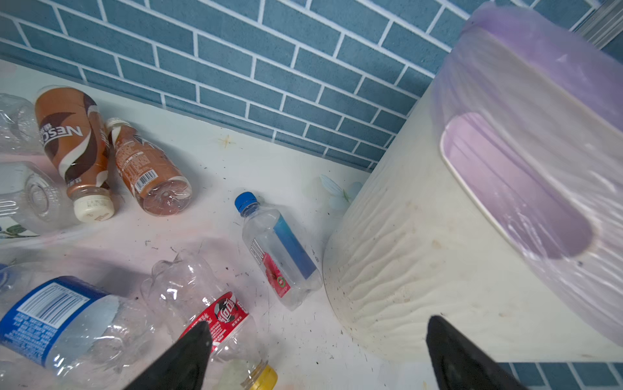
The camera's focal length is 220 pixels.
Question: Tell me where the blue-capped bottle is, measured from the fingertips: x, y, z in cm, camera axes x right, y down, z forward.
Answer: (-4.5, 0.4, 18.4)

